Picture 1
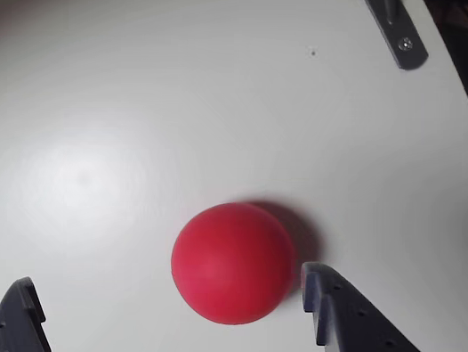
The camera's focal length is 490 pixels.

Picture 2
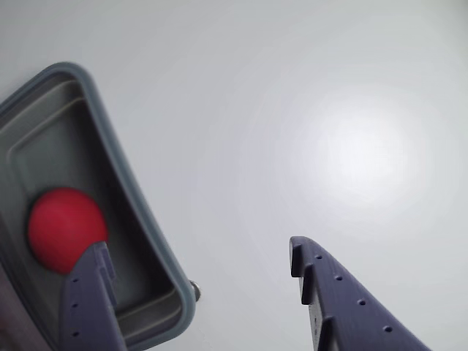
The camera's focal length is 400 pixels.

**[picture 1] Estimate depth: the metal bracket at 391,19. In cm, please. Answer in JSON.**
{"value_cm": 23.7}

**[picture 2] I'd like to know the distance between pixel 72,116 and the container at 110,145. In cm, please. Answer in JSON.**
{"value_cm": 8.3}

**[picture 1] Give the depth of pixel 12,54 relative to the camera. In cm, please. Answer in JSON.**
{"value_cm": 27.0}

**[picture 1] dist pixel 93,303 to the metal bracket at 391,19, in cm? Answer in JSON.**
{"value_cm": 23.2}

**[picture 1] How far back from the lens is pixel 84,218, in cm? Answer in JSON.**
{"value_cm": 26.8}

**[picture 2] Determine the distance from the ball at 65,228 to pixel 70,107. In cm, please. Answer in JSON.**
{"value_cm": 8.5}

